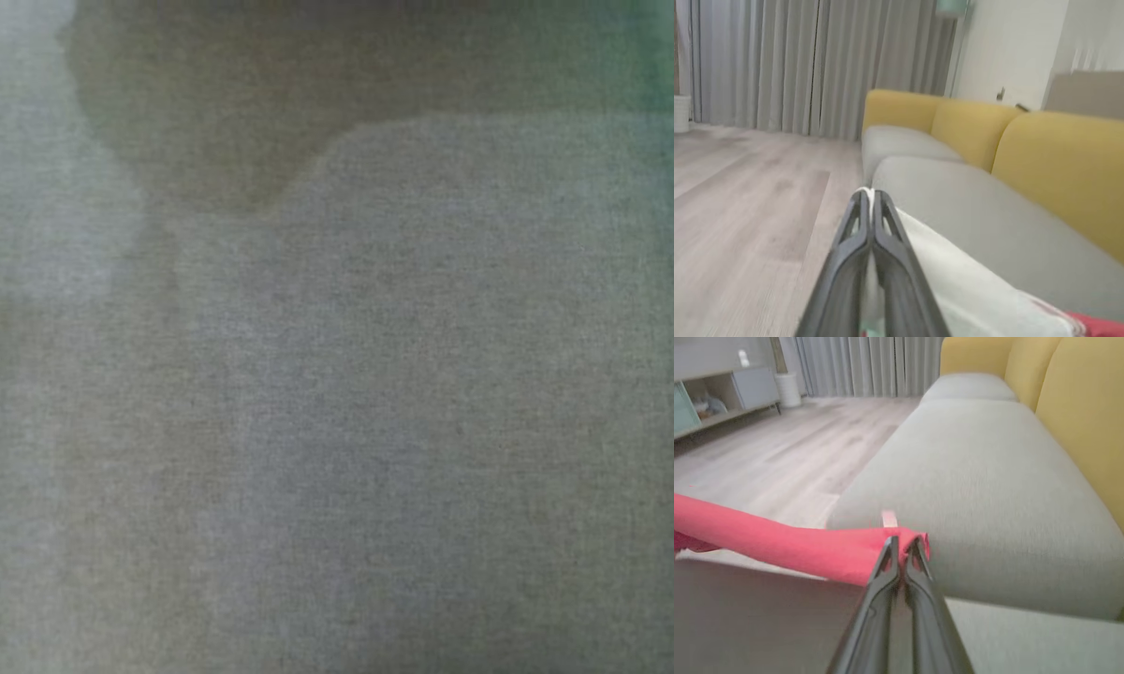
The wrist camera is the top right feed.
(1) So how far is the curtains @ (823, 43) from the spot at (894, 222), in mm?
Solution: 3509 millimetres
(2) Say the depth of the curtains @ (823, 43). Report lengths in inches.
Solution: 124.9 inches
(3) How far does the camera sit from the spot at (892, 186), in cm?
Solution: 105.0 centimetres
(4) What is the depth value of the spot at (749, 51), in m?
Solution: 3.058 metres
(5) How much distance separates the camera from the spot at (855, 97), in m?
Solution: 3.382 metres
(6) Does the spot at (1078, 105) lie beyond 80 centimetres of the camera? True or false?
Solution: true
